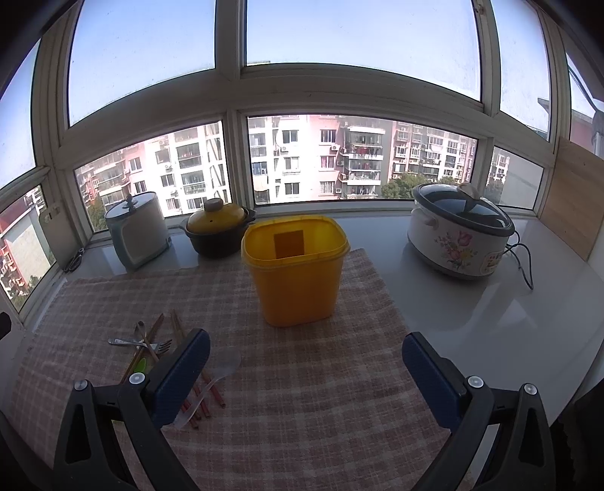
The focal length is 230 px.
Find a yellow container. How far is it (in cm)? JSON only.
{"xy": [307, 295], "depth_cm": 32.6}
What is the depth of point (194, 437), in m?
0.211
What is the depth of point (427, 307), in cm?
39.0
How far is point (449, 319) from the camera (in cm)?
36.1
